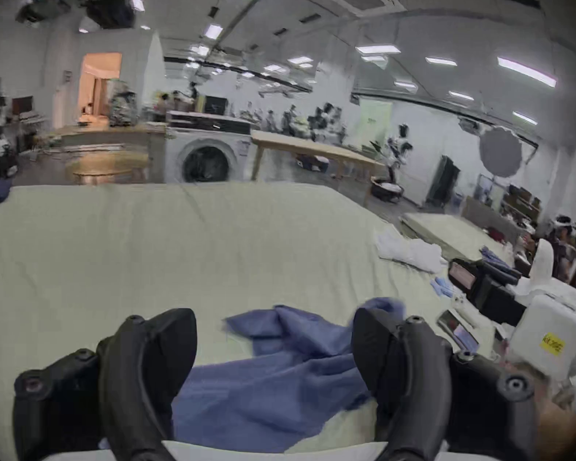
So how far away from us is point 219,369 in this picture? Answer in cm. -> roughly 26.0 centimetres
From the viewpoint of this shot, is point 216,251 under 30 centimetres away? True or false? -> false
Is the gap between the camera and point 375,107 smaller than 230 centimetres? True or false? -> false
